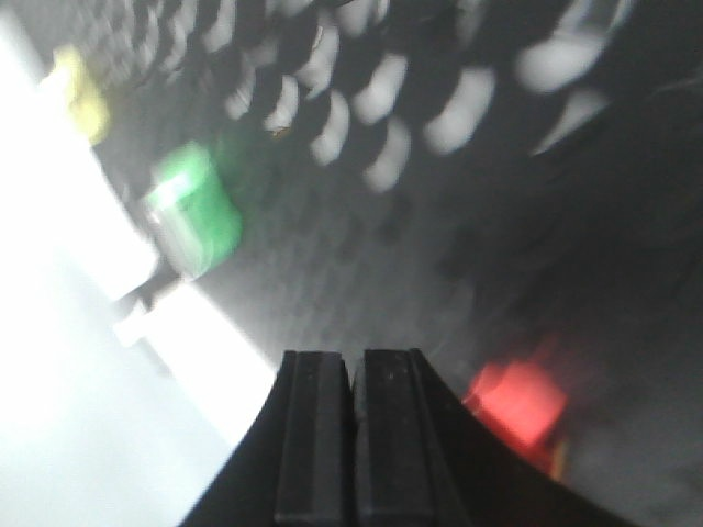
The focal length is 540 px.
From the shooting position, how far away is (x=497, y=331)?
0.399 ft

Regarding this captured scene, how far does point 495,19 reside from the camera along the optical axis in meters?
0.08

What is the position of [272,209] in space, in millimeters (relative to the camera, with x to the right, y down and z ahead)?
(-28, -13, 189)

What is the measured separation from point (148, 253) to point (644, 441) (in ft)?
1.24

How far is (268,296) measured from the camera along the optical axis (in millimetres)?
250

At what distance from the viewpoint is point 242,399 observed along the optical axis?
33.7cm

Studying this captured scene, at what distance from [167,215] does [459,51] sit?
197 millimetres

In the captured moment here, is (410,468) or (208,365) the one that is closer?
(410,468)

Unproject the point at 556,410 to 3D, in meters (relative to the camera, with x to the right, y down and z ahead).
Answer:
(0.044, 0.035, 0.118)

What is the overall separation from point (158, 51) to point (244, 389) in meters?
0.21

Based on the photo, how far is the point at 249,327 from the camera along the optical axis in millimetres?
318

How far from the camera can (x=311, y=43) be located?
0.393 ft

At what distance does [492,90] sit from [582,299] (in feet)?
0.13

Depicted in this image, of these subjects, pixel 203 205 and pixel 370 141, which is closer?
pixel 370 141

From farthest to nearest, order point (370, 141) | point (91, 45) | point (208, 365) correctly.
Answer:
point (208, 365) → point (91, 45) → point (370, 141)

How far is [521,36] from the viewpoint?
3.10 inches

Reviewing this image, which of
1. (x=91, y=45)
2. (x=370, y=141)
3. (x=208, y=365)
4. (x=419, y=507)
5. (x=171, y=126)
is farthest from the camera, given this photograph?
(x=208, y=365)

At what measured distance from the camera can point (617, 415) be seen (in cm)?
10.5

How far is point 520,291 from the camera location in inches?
4.29

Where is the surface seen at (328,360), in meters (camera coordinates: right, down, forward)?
(-0.004, 0.022, 0.103)

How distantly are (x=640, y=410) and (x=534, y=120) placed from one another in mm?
57

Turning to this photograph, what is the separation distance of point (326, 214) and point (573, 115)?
0.09 metres

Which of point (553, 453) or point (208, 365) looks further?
point (208, 365)
